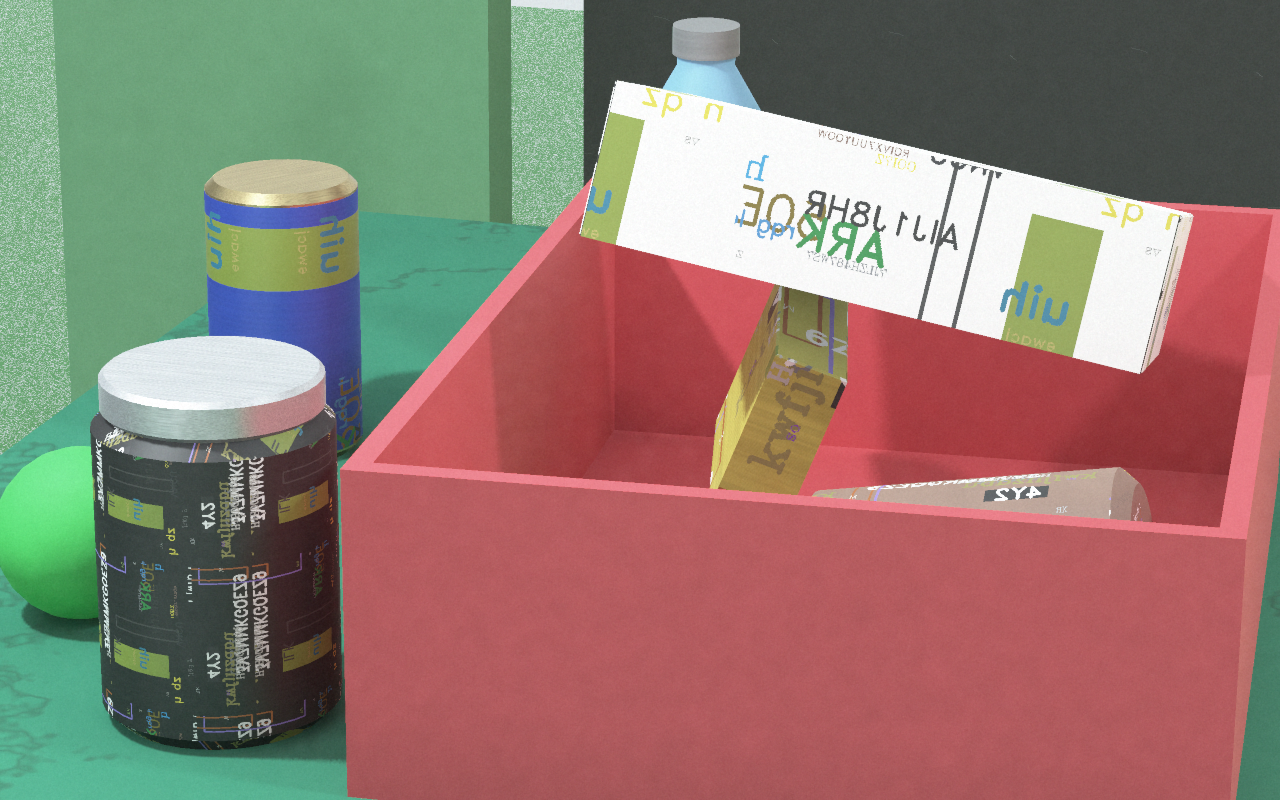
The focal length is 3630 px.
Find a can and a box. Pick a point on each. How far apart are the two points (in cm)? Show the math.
Can: pixel (290, 269), depth ≈ 154.1 cm
Box: pixel (886, 226), depth ≈ 131.7 cm
Difference in the image plane ≈ 23.8 cm
Depth difference = 154.1 − 131.7 = 22.4 cm
Distance = √(difference in the image plane² + depth difference²) = √(23.8² + 22.4²) = 32.7 cm
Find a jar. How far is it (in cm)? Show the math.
Position in the image: (217, 541)
Edges: (211, 336), (220, 749)
Size in the image = √((220 − 211)² + (749 − 336)²) = 413 px
Real size ≈ 14.9 cm
Distance = focal length × real size / size in the image = 3630 × 14.9 / 413 = 131.0 cm
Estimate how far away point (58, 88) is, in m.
3.548
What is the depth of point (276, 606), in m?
1.272
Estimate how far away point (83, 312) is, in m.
3.617
